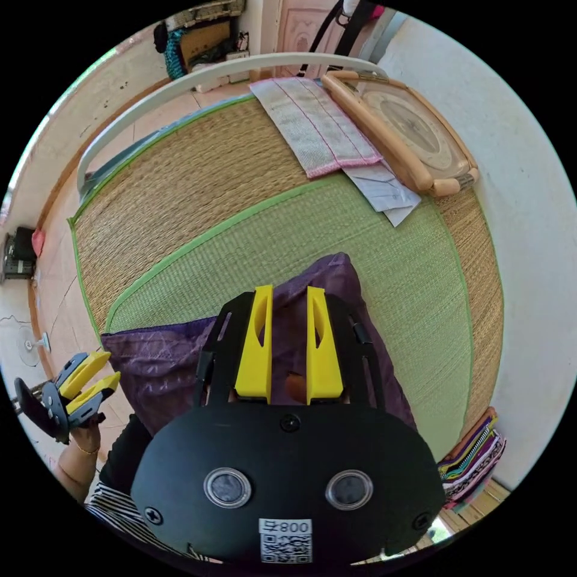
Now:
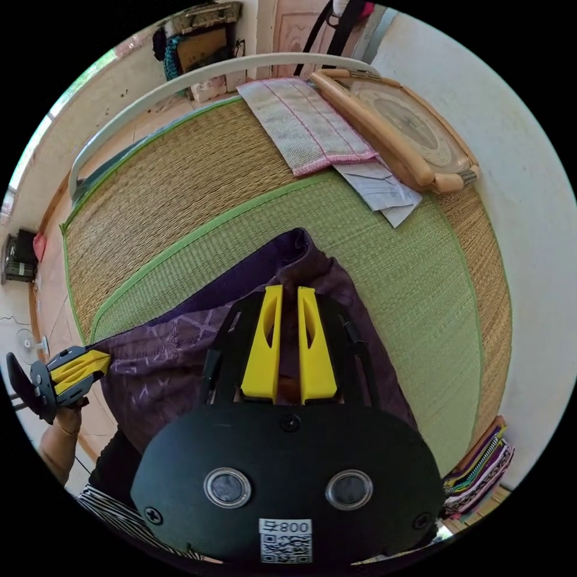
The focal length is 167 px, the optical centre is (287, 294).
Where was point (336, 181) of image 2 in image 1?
[345, 184]
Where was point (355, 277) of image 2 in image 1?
[359, 269]
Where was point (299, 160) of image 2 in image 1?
[312, 163]
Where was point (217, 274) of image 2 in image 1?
[239, 265]
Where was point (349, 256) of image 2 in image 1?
[354, 251]
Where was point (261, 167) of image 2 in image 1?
[277, 168]
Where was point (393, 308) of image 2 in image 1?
[391, 297]
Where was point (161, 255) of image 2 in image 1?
[184, 248]
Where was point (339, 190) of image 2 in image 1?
[348, 191]
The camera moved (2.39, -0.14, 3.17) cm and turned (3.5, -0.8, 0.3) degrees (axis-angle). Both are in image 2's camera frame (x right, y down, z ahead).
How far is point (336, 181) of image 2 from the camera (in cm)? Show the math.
Same point in image 1: (345, 184)
Lens distortion: too large to triangulate
Depth by eye ≈ 21.0 cm
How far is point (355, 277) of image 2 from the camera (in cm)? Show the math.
Same point in image 1: (359, 269)
Lens distortion: small
Without the rotation = (359, 269) rotated by (-3.5, 0.8, -0.3) degrees = (361, 279)
Shift in x = 361 − 355 = 6 px, too small to triangulate
Depth by eye ≈ 20.9 cm
